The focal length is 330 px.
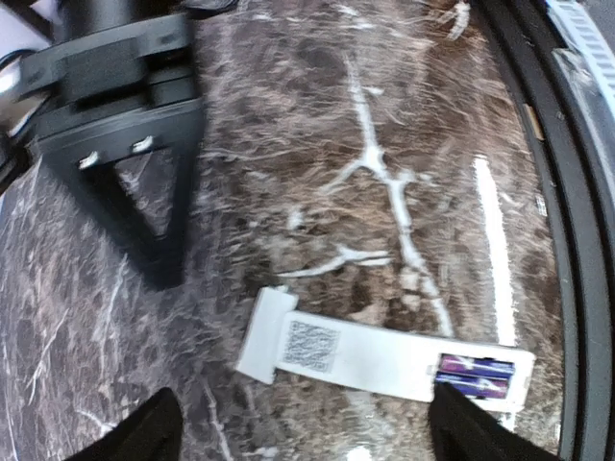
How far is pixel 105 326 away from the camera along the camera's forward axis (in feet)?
0.85

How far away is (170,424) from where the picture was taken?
8.3 cm

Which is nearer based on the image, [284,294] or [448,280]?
[448,280]

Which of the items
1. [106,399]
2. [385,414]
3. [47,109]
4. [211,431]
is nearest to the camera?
[47,109]

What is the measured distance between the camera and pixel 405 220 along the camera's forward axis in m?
0.20

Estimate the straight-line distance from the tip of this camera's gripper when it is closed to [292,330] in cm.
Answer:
9.2

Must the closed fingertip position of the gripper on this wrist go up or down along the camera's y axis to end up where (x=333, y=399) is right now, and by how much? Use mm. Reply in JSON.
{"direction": "down", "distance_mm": 50}

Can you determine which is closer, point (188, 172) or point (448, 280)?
point (188, 172)

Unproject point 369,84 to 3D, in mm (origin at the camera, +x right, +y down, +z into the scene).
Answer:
(53, -112, 231)

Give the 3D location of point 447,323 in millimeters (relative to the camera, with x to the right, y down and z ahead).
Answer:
(88, 54, 177)

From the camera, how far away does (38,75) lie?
0.237 ft

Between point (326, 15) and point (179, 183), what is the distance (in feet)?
0.81

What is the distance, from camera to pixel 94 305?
268 millimetres

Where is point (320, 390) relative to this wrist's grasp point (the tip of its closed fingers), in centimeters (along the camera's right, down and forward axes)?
(1.1, 4.6, 9.8)

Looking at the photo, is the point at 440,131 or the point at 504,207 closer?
the point at 504,207

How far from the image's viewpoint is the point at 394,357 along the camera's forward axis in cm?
16.3

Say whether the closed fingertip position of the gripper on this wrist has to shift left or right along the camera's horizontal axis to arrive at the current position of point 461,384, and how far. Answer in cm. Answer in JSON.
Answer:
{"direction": "right", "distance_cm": 8.4}

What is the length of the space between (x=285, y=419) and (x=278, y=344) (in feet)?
0.19

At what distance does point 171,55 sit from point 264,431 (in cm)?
21.9

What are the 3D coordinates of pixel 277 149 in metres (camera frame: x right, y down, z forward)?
(-0.017, -0.062, 0.242)

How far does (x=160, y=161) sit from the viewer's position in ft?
0.92

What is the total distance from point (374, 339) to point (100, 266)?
10.10 inches

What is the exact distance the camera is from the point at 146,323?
0.24 meters

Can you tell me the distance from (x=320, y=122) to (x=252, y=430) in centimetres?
22.6

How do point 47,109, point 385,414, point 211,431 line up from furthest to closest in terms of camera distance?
point 211,431 > point 385,414 > point 47,109

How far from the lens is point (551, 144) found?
177 millimetres

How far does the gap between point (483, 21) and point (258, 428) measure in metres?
0.37
